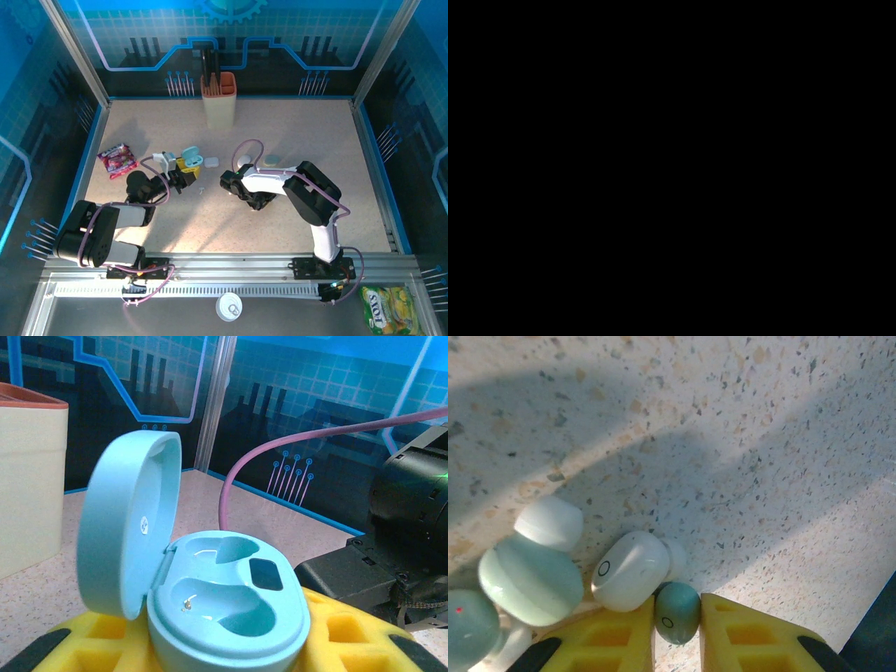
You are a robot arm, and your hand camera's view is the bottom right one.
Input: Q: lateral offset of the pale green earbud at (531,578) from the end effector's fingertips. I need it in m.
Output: Left: 0.027 meters.
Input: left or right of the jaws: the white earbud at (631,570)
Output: Left.
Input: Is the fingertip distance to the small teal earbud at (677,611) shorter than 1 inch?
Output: Yes.
